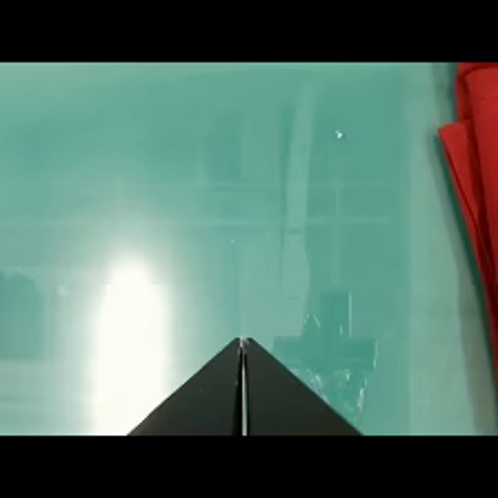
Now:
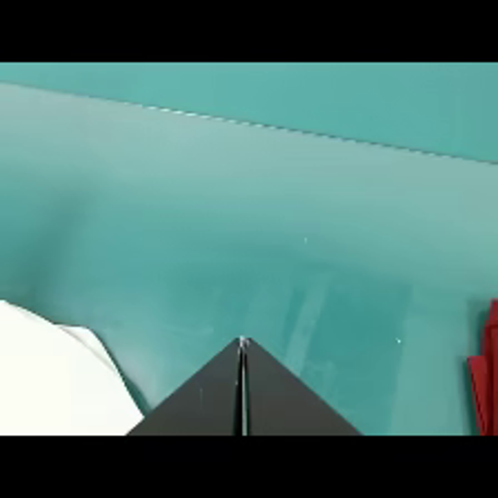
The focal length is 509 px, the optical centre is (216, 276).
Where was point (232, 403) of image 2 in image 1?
on the gripper
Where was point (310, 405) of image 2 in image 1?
on the gripper
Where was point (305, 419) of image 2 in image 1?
on the gripper
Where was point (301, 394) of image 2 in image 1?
on the gripper
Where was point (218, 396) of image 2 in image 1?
on the gripper
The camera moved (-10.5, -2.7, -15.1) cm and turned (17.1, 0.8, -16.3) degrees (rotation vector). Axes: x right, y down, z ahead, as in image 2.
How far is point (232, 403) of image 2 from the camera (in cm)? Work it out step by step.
In image 1: it moves with the camera, so can't triangulate
Estimated depth ≈ 11.9 cm
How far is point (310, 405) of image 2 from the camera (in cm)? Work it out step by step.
In image 1: it moves with the camera, so can't triangulate
Estimated depth ≈ 12.0 cm
